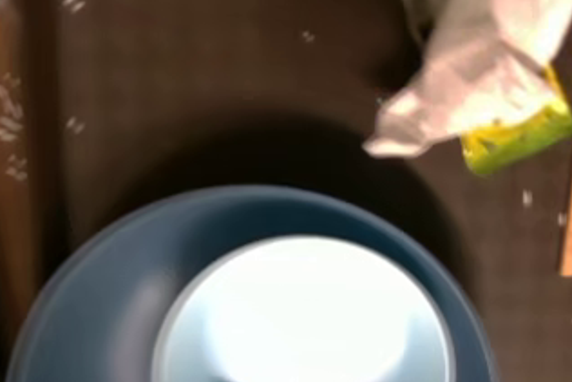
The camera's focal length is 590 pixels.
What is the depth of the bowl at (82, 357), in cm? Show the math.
True size ≈ 19.9 cm
Edges: (9, 375), (495, 375)
Size in the image = 495 - 9 = 486 px
Depth = focal length * true size / size in the image = 590 * 19.9 / 486 = 24.2 cm
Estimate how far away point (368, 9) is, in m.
0.262
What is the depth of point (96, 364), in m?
0.271
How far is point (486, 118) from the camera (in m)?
0.231
